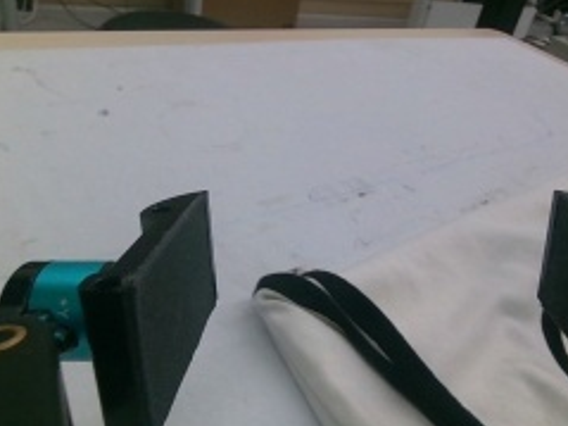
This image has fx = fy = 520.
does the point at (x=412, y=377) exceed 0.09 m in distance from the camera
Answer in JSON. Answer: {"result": true}
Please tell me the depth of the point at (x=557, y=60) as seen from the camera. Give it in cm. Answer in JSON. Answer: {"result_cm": 59.4}
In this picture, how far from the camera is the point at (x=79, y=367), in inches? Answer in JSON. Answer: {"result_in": 6.5}
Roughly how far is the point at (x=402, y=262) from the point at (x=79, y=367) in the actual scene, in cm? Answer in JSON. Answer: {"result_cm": 13.8}
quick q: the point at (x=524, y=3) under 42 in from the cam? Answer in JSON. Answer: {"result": false}
